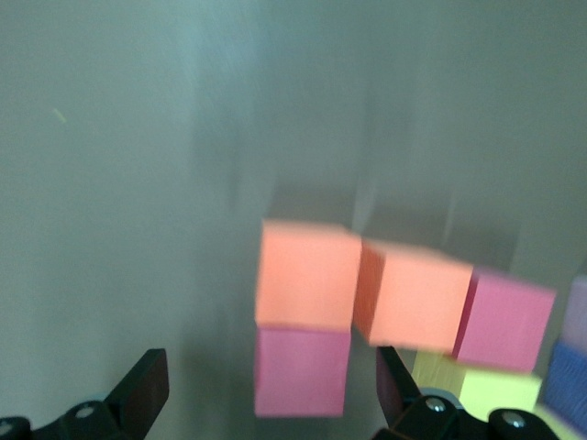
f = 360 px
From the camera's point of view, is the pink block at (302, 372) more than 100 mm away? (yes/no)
yes

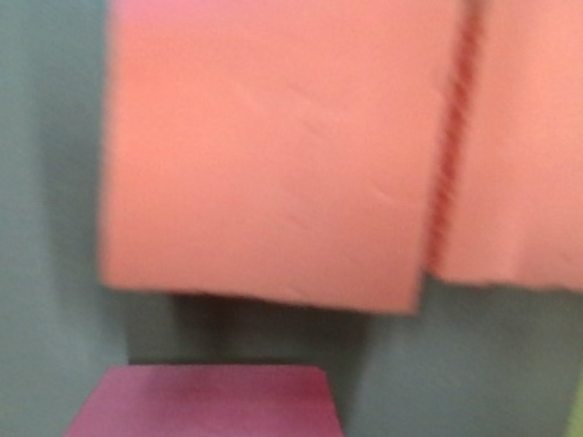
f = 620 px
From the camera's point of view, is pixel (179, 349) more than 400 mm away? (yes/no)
no

